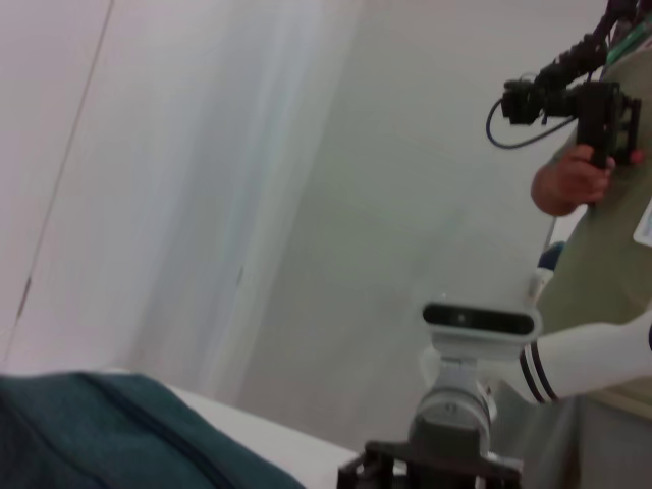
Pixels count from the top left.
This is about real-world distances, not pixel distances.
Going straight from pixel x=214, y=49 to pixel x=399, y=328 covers 1.03 m.
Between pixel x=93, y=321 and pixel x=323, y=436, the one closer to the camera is pixel x=93, y=321.
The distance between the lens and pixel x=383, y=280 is 1.70 m.
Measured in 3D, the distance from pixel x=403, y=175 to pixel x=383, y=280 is 0.29 m.
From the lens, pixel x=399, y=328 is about 1.70 m away.
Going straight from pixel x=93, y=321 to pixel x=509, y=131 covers 1.23 m.
